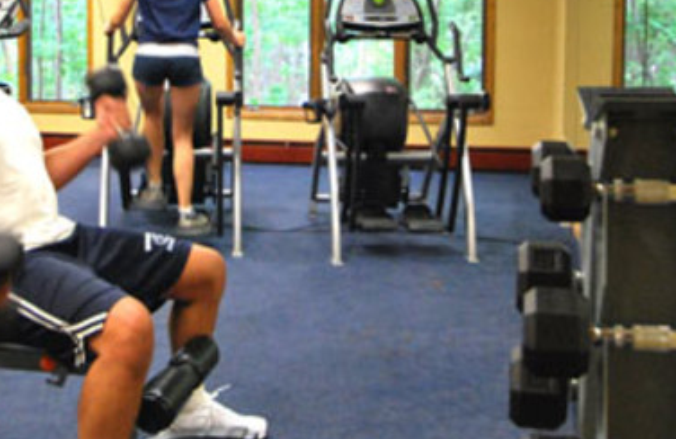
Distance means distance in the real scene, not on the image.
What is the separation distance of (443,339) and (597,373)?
7.43 ft

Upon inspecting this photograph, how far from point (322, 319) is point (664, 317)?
2541mm

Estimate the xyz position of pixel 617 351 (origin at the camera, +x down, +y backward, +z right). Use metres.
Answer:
(0.16, -1.29, 0.34)

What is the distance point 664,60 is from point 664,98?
242 centimetres

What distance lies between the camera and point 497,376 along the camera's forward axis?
3.21 meters

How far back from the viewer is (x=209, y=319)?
7.70ft

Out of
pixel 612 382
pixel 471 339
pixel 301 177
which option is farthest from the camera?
pixel 301 177

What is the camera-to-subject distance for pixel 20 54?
28.4 ft

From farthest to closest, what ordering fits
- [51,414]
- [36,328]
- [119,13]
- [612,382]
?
[119,13], [51,414], [36,328], [612,382]

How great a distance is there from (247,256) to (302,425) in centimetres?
211

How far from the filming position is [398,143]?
17.2 feet

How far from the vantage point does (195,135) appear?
556cm

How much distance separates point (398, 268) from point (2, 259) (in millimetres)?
3339

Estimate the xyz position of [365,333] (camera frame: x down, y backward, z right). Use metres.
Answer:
(0.41, -3.63, 0.09)

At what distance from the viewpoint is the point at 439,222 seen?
525 centimetres

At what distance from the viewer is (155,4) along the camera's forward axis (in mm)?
4816

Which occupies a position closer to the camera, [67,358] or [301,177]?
[67,358]

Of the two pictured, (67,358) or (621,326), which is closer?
(621,326)

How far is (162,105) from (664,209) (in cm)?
409

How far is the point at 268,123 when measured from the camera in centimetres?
833

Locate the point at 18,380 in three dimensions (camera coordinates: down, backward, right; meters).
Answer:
(0.50, -3.04, -0.99)

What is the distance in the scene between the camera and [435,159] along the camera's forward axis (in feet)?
17.2

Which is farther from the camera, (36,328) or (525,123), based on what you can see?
(525,123)
